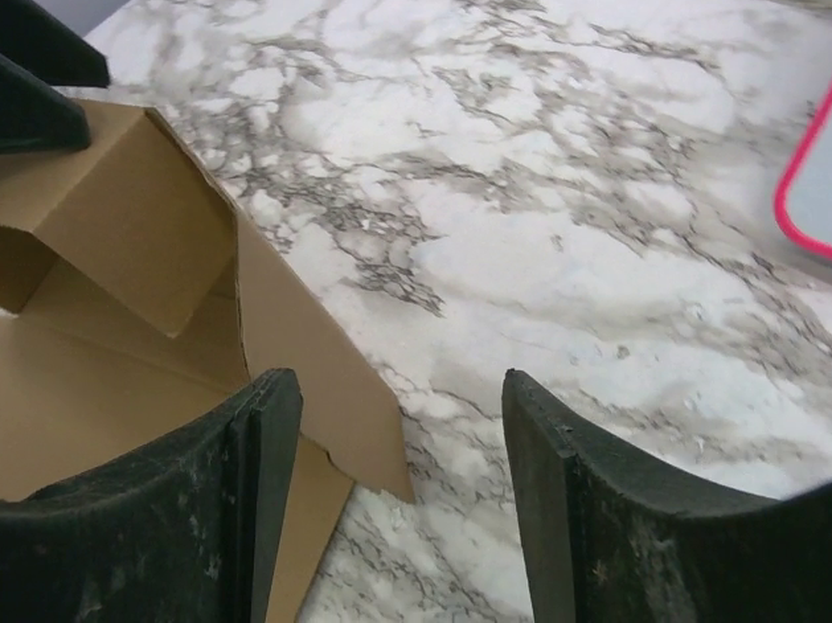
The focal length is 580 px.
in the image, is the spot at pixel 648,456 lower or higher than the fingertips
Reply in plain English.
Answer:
In the image, the spot at pixel 648,456 appears lower than the fingertips.
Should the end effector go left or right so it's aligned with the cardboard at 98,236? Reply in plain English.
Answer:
In the photo, the cardboard at 98,236 is found to the left of the gripper.
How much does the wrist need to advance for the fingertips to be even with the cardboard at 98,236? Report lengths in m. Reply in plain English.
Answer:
The axial distance from the jaws to the cardboard at 98,236 is 0.062 m.
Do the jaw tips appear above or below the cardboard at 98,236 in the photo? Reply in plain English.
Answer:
The jaw tips appear below the cardboard at 98,236 in the photo.
